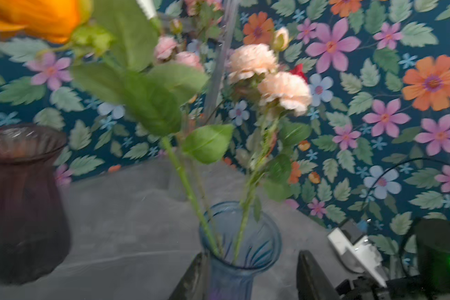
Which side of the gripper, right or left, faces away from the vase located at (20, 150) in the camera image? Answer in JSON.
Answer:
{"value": "right"}
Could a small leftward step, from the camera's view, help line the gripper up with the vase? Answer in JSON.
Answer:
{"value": "yes"}
